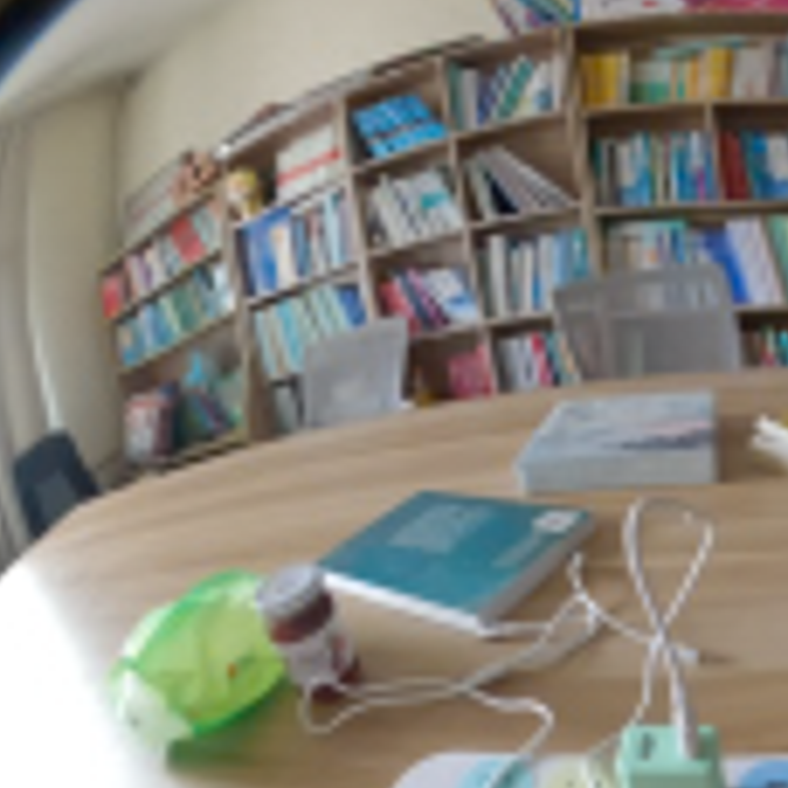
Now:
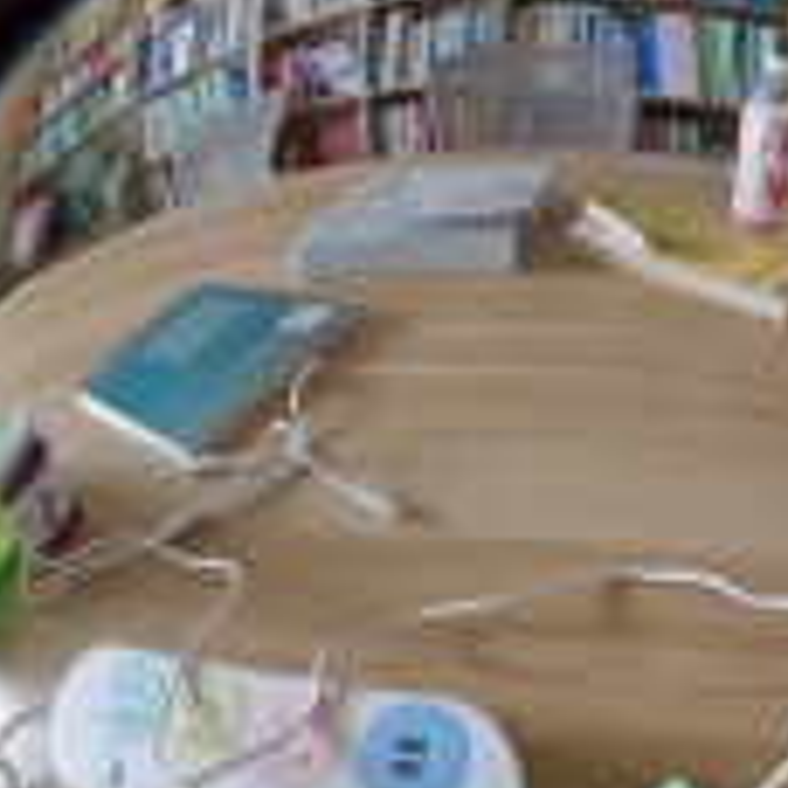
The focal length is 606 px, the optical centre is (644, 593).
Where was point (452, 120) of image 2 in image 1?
[581, 351]
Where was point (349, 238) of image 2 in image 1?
[569, 457]
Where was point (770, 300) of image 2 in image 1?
out of view
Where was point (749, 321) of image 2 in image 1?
out of view
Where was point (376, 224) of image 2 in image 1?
[589, 445]
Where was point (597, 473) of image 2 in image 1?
out of view
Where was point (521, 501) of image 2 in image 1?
out of view
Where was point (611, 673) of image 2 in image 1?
out of view
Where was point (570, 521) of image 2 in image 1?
out of view
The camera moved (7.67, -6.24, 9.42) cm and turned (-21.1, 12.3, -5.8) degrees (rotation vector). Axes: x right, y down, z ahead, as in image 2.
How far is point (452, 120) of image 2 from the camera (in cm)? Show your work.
In image 1: (581, 351)
Lens distortion: too large to triangulate
Depth ≈ 94.8 cm
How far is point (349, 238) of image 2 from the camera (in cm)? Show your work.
In image 1: (569, 457)
Lens distortion: too large to triangulate
Depth ≈ 40.1 cm
